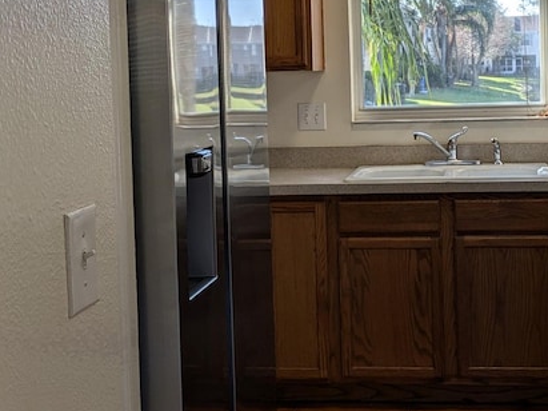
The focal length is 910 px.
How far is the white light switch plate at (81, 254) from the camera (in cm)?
104.5
